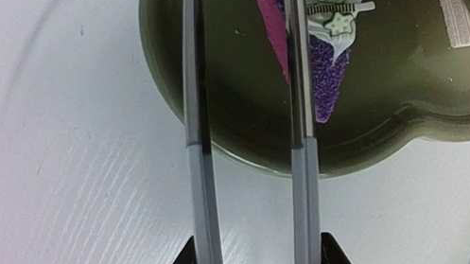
Hey, the gripper's getting a bit close to the cake at <322, 60> — which way should it scoot sideways to line up?

Right

Is the stand at <237, 75> at most 2 inches off-axis relative to the gripper?

Yes

